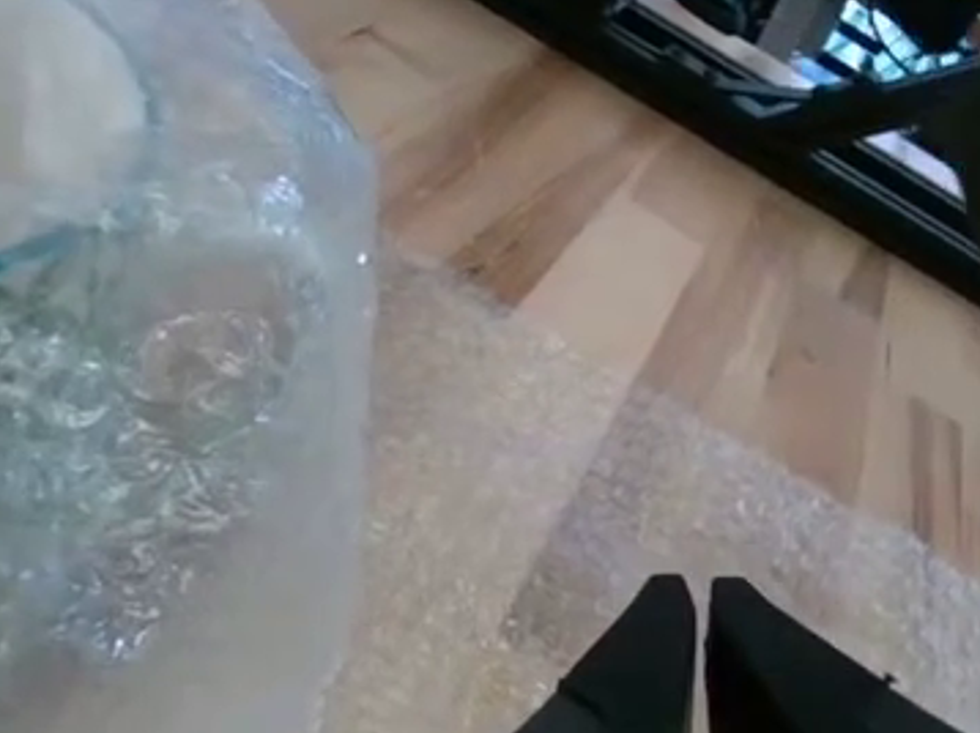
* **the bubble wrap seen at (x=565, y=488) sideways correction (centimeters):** left: 3
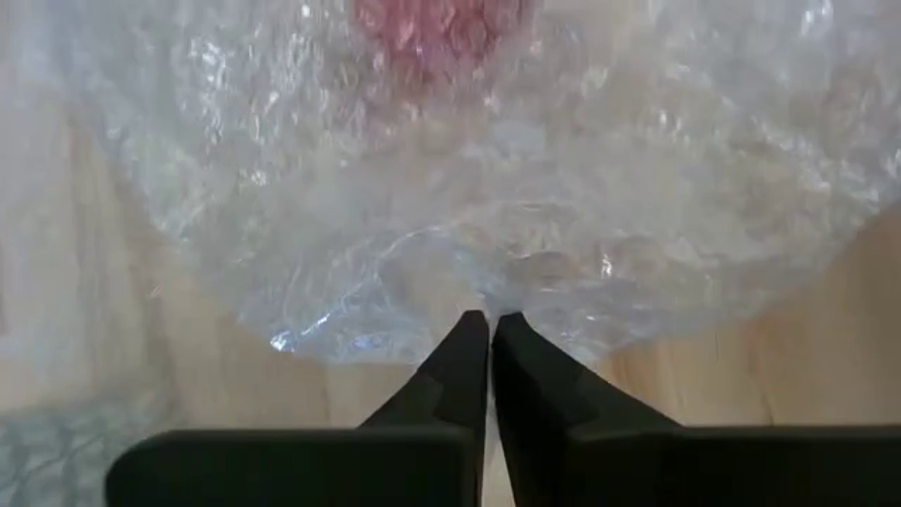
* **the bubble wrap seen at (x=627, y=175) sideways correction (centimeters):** right: 8
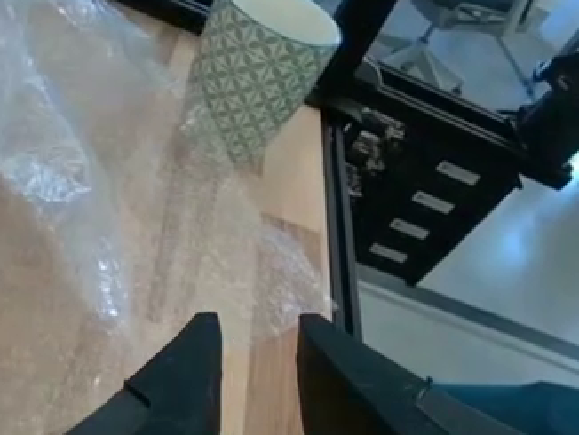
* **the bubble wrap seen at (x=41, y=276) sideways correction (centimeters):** left: 10
